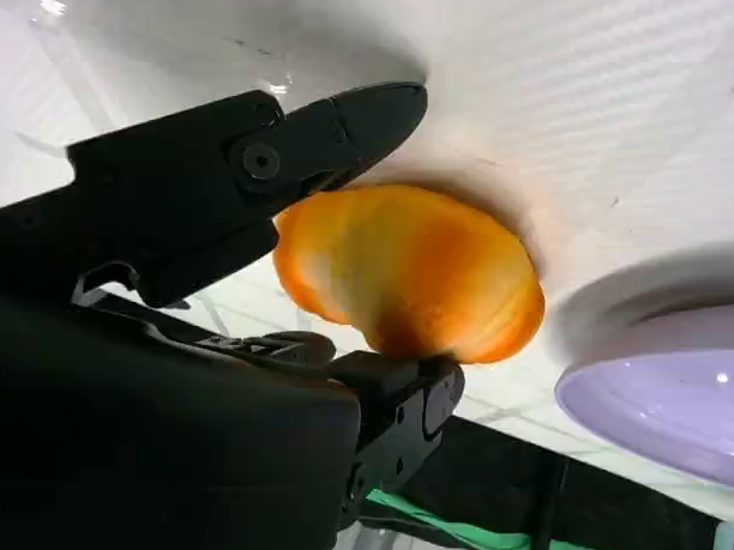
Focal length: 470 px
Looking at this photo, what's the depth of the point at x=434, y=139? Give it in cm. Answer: 13.8 cm.
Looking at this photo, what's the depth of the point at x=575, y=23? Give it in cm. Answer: 9.4 cm.
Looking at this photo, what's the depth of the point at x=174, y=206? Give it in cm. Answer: 7.4 cm.
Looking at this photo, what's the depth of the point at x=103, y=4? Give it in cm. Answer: 13.6 cm.
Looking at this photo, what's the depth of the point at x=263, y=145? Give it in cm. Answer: 8.2 cm.
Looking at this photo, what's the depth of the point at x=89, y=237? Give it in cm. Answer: 6.7 cm.
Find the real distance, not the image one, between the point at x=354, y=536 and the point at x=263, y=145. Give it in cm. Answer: 169.1 cm.
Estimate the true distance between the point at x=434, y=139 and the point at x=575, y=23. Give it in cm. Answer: 5.1 cm.
